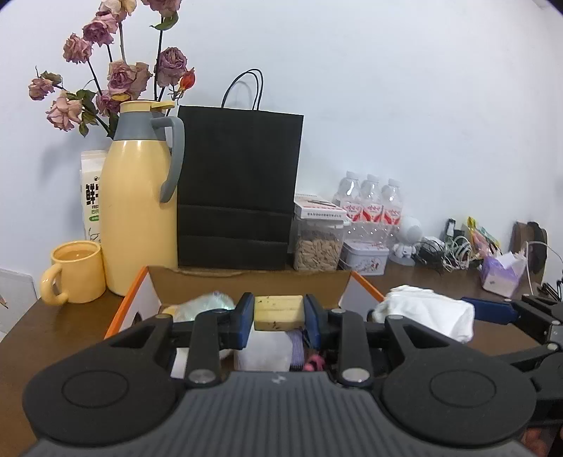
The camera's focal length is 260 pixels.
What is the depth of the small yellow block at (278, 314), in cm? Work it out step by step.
Physical span ≈ 1.9 cm
Edge pixels: (278, 295), (279, 331)
Span in the image = √((279 - 278)² + (331 - 295)²) = 36 px
Distance = focal length · physical span / span in the image = 260 · 1.9 / 36 = 13.7 cm
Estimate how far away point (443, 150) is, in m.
0.683
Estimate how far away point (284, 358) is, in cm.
21.1
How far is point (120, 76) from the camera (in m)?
0.314
